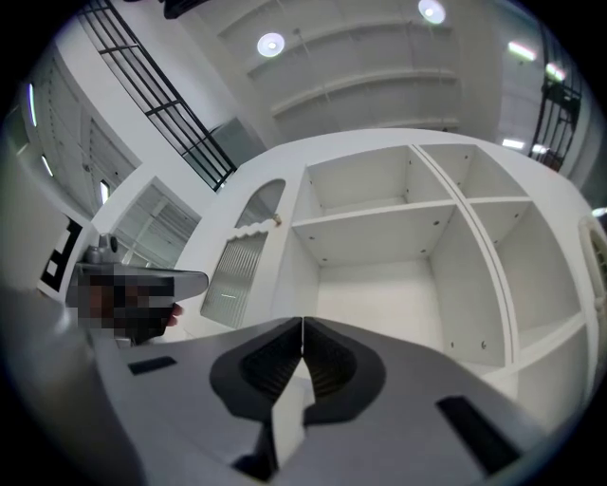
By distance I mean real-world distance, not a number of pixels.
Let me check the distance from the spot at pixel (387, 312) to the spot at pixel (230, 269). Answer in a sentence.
The 3D distance between the spot at pixel (387, 312) and the spot at pixel (230, 269) comes to 46.2 centimetres.
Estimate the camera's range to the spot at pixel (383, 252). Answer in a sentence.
By my estimate, the spot at pixel (383, 252) is 39.1 centimetres from the camera.
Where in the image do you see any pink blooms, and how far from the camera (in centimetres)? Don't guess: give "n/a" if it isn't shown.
n/a
